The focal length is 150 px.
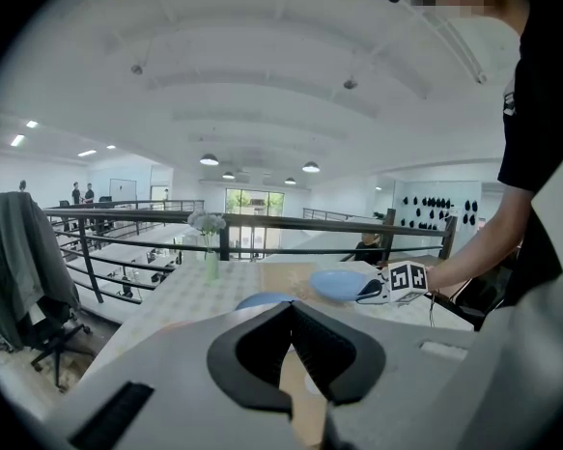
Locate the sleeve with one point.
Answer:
(514, 103)

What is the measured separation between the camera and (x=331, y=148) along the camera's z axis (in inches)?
167.43

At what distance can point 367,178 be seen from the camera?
11.460 ft

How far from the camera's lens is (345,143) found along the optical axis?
12.686ft

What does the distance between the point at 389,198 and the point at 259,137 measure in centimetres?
443.6

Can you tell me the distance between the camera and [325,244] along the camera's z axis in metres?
2.369

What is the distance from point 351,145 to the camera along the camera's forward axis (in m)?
3.709

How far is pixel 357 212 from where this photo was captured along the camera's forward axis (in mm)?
3802

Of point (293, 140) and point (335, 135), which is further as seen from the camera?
point (293, 140)

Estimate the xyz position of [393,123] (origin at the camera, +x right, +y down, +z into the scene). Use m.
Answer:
(2.405, -2.261, 2.305)

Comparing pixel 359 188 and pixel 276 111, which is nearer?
pixel 276 111

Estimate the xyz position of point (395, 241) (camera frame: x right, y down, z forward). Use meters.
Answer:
(2.803, 0.416, 3.011)

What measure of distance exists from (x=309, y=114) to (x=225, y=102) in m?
2.000

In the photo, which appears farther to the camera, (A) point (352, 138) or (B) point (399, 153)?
(A) point (352, 138)

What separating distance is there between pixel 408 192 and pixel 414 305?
4.281 meters

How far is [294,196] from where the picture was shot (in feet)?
20.235

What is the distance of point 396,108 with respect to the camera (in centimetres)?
210.6

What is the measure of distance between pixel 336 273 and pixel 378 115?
3.919 m
